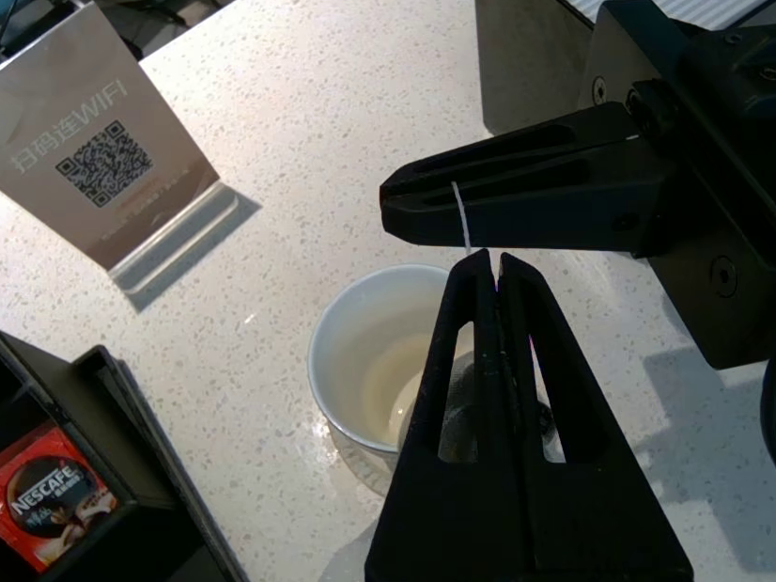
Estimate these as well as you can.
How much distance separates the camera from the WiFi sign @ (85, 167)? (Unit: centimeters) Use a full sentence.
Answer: Measured from the camera, the WiFi sign @ (85, 167) is 34.9 centimeters away.
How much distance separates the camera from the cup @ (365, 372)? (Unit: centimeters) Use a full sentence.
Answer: Measured from the camera, the cup @ (365, 372) is 32.2 centimeters away.
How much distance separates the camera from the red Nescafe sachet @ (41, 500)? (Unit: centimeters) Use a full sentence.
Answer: Measured from the camera, the red Nescafe sachet @ (41, 500) is 31.3 centimeters away.
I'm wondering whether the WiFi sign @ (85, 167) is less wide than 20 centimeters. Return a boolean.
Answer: true
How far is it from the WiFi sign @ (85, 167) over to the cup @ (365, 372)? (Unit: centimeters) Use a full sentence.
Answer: The straight-line distance between the WiFi sign @ (85, 167) and the cup @ (365, 372) is 20.3 centimeters.
